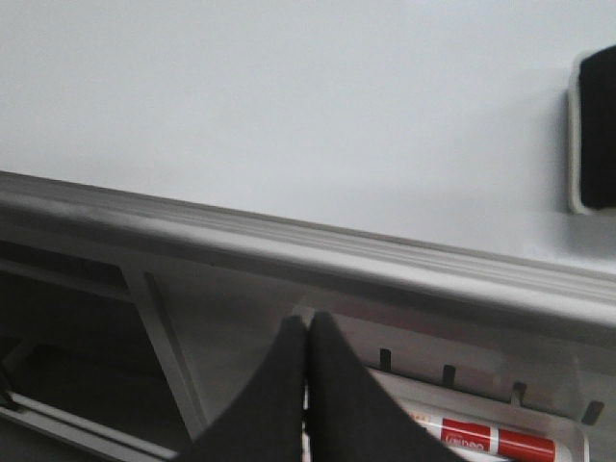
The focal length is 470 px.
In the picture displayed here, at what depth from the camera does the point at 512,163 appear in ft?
0.65

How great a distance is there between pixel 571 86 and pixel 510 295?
81 millimetres

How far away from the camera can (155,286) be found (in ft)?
1.09

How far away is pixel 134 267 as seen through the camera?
0.30 meters

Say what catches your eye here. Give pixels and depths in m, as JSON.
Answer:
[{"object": "black eraser", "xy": [596, 130], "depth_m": 0.167}]

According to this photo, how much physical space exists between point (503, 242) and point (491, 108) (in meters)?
0.06

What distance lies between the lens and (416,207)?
0.21 m

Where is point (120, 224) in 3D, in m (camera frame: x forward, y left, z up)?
(0.244, 0.098, -0.002)

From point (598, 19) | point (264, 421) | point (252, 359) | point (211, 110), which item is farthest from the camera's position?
point (252, 359)

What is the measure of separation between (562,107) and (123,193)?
0.21 metres

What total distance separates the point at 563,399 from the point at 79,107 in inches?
12.22

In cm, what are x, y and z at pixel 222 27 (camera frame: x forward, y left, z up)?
(23.8, 4.5, 9.7)

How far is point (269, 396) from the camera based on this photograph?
0.08 metres

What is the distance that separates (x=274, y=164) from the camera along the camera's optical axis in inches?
8.93

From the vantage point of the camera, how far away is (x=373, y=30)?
216 mm

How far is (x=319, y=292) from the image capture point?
23.0 centimetres

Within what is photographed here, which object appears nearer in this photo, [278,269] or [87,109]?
[278,269]

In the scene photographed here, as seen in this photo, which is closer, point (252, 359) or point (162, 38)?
point (162, 38)
